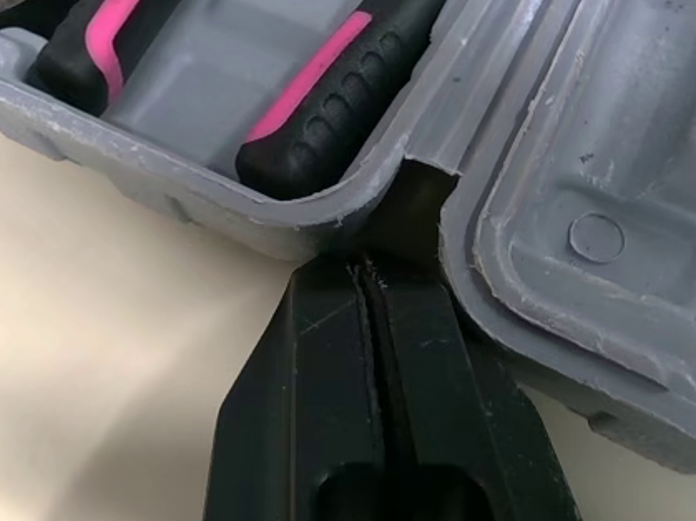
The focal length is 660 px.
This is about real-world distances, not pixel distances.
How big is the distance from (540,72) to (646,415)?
0.049m

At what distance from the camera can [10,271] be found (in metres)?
0.101

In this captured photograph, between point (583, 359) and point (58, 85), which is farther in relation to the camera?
point (58, 85)

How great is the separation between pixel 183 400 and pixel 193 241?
2.4 cm

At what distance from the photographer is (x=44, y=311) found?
9.9 centimetres

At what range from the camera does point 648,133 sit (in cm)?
9.9

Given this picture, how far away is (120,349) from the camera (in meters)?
0.097

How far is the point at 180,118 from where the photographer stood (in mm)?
101

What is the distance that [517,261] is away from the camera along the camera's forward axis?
8.2 cm

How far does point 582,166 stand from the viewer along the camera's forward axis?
96 millimetres

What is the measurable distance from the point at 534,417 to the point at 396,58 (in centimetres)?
5.6

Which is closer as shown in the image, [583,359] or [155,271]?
[583,359]

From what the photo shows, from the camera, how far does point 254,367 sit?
0.073 meters

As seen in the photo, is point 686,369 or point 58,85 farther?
point 58,85

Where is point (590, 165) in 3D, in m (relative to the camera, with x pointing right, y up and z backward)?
(0.035, 0.014, -0.096)

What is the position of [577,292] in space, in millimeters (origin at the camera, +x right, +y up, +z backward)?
(27, -4, -80)

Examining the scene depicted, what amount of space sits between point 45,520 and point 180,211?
0.152ft

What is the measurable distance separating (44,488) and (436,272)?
2.43 inches

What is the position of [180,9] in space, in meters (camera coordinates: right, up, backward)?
(-0.029, 0.044, -0.110)

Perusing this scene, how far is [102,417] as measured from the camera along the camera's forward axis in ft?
0.307
